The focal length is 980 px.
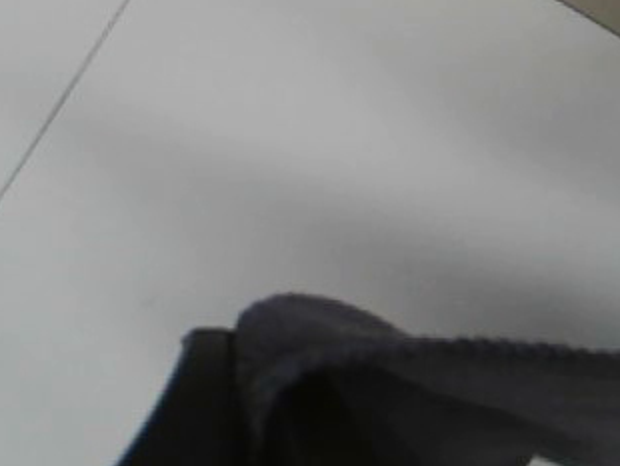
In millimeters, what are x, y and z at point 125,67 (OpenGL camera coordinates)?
(-121, 108, -631)

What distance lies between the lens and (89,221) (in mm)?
598

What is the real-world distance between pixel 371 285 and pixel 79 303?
0.17m

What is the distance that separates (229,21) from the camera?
0.63 metres

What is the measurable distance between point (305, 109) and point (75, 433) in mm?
229

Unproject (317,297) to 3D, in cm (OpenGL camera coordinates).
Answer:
(0.4, -3.4, -54.1)

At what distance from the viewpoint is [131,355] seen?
22.18 inches

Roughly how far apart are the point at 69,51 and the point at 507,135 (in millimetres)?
291

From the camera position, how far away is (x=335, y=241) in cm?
56.3

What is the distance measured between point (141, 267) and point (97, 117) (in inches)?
4.31

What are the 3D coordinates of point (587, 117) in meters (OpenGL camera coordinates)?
(0.153, 0.065, -0.559)

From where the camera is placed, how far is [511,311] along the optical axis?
20.94 inches

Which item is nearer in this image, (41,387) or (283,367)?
(283,367)

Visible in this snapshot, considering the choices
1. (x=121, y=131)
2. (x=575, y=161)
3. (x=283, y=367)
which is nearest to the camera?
(x=283, y=367)

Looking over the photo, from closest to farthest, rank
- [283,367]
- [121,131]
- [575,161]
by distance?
[283,367] < [575,161] < [121,131]

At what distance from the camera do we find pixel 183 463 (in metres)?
0.09

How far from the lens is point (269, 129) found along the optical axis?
595 millimetres

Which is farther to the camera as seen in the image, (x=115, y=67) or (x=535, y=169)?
(x=115, y=67)

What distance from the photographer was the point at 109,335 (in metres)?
0.57

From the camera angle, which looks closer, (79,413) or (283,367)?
(283,367)

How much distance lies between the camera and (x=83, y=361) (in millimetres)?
567

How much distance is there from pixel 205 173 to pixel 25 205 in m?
0.12

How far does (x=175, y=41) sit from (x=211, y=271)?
0.16 m
